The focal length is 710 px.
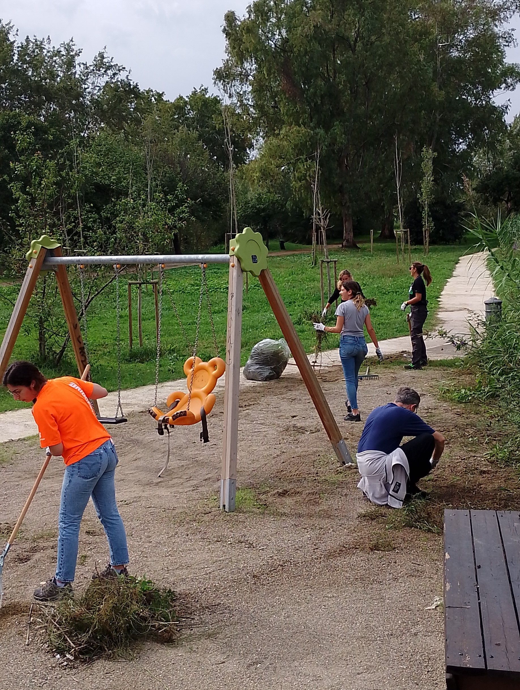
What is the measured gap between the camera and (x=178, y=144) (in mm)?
36844

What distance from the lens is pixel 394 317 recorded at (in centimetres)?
1573

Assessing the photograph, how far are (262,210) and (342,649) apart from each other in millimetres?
40020

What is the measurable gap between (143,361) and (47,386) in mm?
7943

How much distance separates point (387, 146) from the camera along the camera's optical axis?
115ft

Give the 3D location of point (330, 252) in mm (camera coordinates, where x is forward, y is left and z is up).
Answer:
(34125, -3351, 4442)

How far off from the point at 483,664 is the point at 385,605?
5.02ft

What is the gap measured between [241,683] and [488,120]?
3879cm

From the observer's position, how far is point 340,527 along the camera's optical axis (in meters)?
5.11

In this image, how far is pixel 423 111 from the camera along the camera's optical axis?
3541cm

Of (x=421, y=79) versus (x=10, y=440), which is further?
(x=421, y=79)

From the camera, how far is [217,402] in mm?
9391

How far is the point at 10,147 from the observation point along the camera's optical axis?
30.0 meters

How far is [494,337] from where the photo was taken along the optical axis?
7340 millimetres

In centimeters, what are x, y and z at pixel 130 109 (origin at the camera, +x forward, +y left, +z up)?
(4478, 811, 1477)

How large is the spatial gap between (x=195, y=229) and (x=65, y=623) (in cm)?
3421

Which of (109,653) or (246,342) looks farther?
(246,342)

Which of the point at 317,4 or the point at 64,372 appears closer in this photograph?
the point at 64,372

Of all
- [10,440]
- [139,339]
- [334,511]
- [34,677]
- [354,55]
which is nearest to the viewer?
[34,677]

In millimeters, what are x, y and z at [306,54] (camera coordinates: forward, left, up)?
(32812, -2155, 13372)

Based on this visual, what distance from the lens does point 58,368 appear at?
11.0 metres

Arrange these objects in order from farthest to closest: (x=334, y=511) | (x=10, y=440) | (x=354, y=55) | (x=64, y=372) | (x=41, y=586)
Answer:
1. (x=354, y=55)
2. (x=64, y=372)
3. (x=10, y=440)
4. (x=334, y=511)
5. (x=41, y=586)

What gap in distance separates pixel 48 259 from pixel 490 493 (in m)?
4.52
